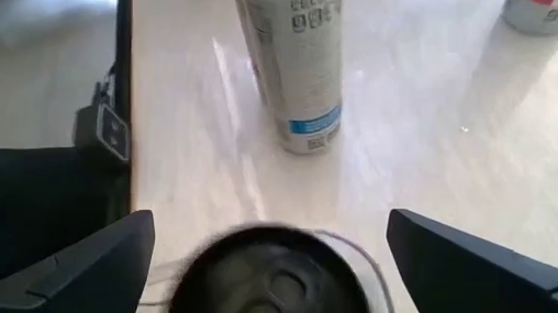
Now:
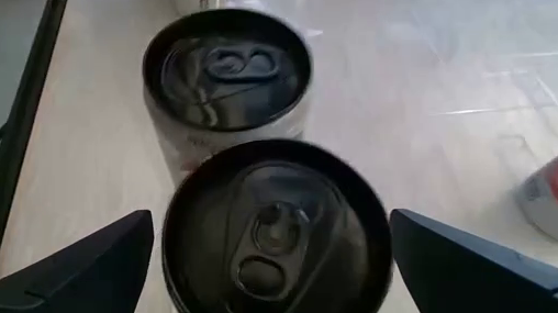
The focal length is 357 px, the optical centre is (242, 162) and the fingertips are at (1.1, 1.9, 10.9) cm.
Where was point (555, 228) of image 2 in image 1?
[527, 24]
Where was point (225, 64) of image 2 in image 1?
out of view
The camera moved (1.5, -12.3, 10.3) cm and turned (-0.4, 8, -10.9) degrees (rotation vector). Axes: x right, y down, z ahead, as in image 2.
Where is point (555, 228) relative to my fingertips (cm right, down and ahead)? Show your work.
In image 1: (527, 24)
Lens distortion: small
With the camera's turn undone = (527, 24) rotated by (0.4, -8, 10.9) degrees = (472, 81)
Shift in y = 81 - 228 = -147 px
Pixels from centre = 81 - 162 = -81 px
Depth = (focal length · move down - pixels from centre · move ahead) / shift = (357 · (-12.3) - (-81) · 10.3) / (-147) = (-4391.1 - (-834.3)) / (-147) = -3556.8 / (-147) = 24.2 cm
Right of the camera ≈ 21.5 cm
Down from the camera ≈ 4.5 cm
From the fingertips = (right, down, depth) - fingertips = (21.5, 4.5, 24.2) - (1.1, 1.9, 10.9) = (20.4, 2.6, 13.3) cm
Would the fingertips close on that exact spot? no
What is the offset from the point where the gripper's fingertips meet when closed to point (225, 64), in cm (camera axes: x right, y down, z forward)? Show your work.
In image 1: out of view, so can't triangulate
Depth ≈ 11.8 cm
Right of the camera = (x - centre x) · depth / focal length = (225 - 242) · 11.8 / 357 = -0.6 cm
Down from the camera = (y - centre y) · depth / focal length = (64 - 162) · 11.8 / 357 = -3.2 cm
From the fingertips = (right, down, depth) - fingertips = (-0.6, -3.2, 11.8) - (1.1, 1.9, 10.9) = (-1.7, -5.1, 0.9) cm
Would the fingertips close on that exact spot? no
